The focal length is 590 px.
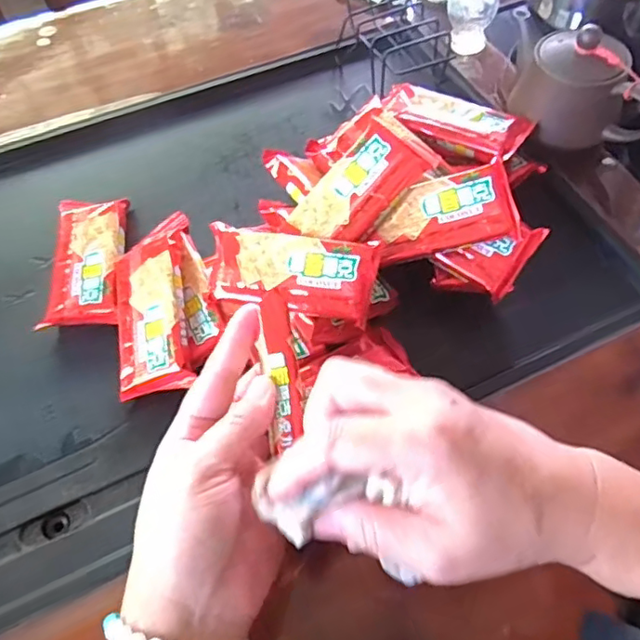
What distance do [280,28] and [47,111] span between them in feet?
0.833

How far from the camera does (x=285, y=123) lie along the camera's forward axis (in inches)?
21.59

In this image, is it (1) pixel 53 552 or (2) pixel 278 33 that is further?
(2) pixel 278 33

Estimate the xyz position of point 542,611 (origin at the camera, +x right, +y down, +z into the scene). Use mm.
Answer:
(134, 175, 362)

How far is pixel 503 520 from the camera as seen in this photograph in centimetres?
24.0

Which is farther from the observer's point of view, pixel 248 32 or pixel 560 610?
pixel 248 32

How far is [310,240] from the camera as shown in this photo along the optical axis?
38.5cm

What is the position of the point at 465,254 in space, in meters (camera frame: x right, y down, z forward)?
(0.101, -0.046, 0.406)

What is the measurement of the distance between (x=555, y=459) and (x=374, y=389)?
86 mm

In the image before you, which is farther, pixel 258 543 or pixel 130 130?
pixel 130 130

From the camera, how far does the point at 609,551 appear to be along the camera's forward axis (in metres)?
0.250

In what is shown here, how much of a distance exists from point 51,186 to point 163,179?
3.79 inches

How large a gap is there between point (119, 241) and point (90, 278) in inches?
1.59

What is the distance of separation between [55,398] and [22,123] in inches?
11.63

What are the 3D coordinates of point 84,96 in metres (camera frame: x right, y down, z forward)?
(-0.230, -0.220, 0.565)

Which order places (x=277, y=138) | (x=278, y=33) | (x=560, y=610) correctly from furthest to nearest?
(x=278, y=33) → (x=277, y=138) → (x=560, y=610)

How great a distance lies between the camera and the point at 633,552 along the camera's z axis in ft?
0.812

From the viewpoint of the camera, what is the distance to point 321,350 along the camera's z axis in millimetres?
407

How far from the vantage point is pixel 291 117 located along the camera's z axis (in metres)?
0.550

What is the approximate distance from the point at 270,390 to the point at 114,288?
0.630 feet

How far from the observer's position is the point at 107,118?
550 mm

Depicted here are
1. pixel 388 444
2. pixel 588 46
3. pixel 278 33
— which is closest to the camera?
pixel 388 444

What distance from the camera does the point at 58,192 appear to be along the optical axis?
506 millimetres
